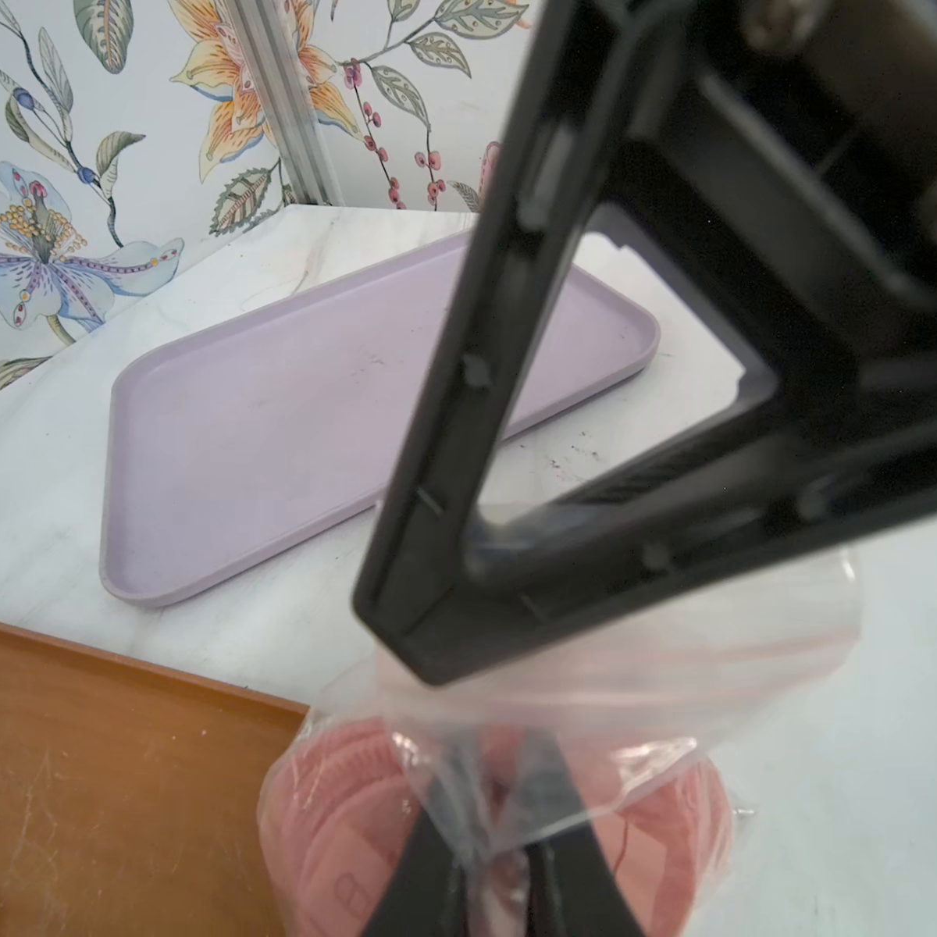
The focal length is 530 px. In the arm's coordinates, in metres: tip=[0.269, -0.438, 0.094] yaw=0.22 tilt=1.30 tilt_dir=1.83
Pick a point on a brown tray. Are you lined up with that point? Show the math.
Brown tray: at (106, 759)
Going straight down, the gripper lands at: (541, 869)
Offset right in the image: about -0.152 m
Offset up in the image: about 0.033 m
Image right, in the arm's axes = (cos(yaw), sin(yaw)) = (cos(0.22), sin(0.22)) = (0.976, 0.218)
Image up, in the arm's axes = (-sin(yaw), cos(yaw)) = (-0.218, 0.976)
Move = offset right * image right + offset up * image up = -0.152 * (0.976, 0.218) + 0.033 * (-0.218, 0.976) = (-0.156, -0.001) m
New position = tip + move = (0.269, -0.438) + (-0.156, -0.001) = (0.113, -0.439) m
Distance to move = sqrt((-0.156)^2 + (-0.001)^2) = 0.156 m
Lined up (within 0.02 m)? 0.156 >= 0.02, so no
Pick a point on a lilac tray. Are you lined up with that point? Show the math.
Lilac tray: at (262, 415)
Going straight down, the gripper lands at: (541, 869)
Offset right in the image: about -0.154 m
Offset up in the image: about 0.211 m
Image right, in the arm's axes = (cos(yaw), sin(yaw)) = (cos(0.22), sin(0.22)) = (0.976, 0.218)
Image up, in the arm's axes = (-sin(yaw), cos(yaw)) = (-0.218, 0.976)
Move = offset right * image right + offset up * image up = -0.154 * (0.976, 0.218) + 0.211 * (-0.218, 0.976) = (-0.196, 0.172) m
New position = tip + move = (0.269, -0.438) + (-0.196, 0.172) = (0.073, -0.266) m
Distance to move = sqrt((-0.196)^2 + 0.172^2) = 0.261 m
Lined up (within 0.02 m)? 0.261 >= 0.02, so no
